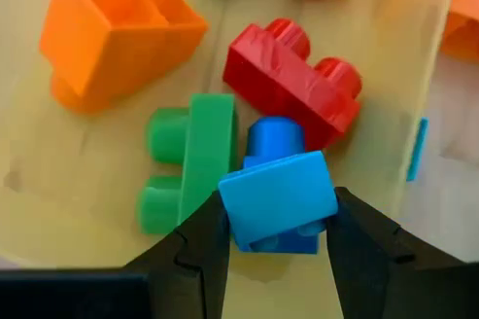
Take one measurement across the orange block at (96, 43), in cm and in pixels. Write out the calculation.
Physical span ~ 6.5 cm
Edge pixels: (42, 33), (185, 60)
Apparent span = sqrt((185 - 42)**2 + (60 - 33)**2) = 146 px
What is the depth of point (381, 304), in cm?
6.3
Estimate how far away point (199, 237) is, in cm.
7.1
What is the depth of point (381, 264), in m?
0.063
